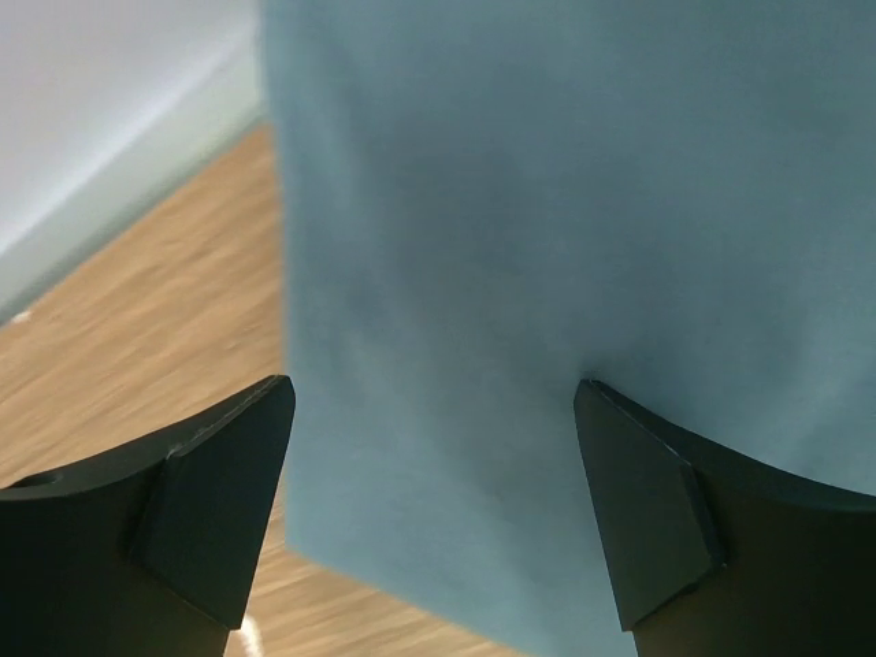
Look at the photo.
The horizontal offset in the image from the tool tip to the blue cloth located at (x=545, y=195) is 3.4 cm right.
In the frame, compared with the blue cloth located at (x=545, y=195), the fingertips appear lower.
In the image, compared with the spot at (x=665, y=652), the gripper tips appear higher.
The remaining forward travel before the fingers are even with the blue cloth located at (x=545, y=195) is 5.3 cm.
